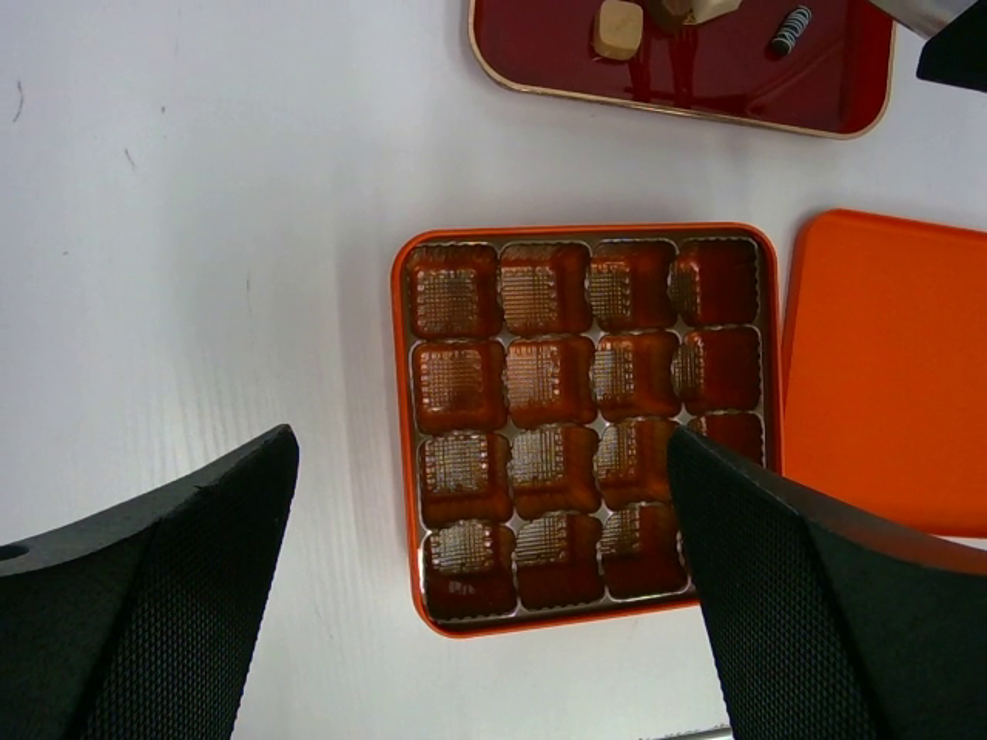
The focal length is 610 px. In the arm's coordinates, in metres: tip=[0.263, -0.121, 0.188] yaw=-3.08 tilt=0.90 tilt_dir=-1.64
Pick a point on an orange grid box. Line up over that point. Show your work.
Orange grid box: at (404, 433)
Going straight down, the gripper lands at: (435, 414)
Error right in the picture ≈ -0.015 m
Error up in the picture ≈ -0.006 m
Picture right, in the arm's axes = (cos(yaw), sin(yaw)) = (cos(-3.08), sin(-3.08)) = (-0.998, -0.062)
Picture up, in the arm's axes = (-sin(yaw), cos(yaw)) = (0.062, -0.998)
Move = error right × picture right + error up × picture up = -0.015 × (-0.998, -0.062) + (-0.006) × (0.062, -0.998) = (0.015, 0.007) m
New position = tip + move = (0.263, -0.121) + (0.015, 0.007) = (0.278, -0.114) m
Length of the move = √(0.015² + 0.007²) = 0.017 m
Lined up to begin with (within 0.02 m)? 0.017 < 0.02, so yes
